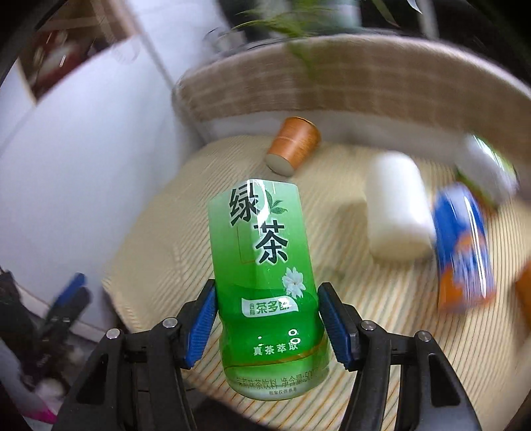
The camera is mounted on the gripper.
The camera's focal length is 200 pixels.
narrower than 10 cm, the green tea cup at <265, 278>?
yep
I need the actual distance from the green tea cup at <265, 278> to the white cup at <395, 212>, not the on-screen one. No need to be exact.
13 cm
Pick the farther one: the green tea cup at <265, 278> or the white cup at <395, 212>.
the white cup
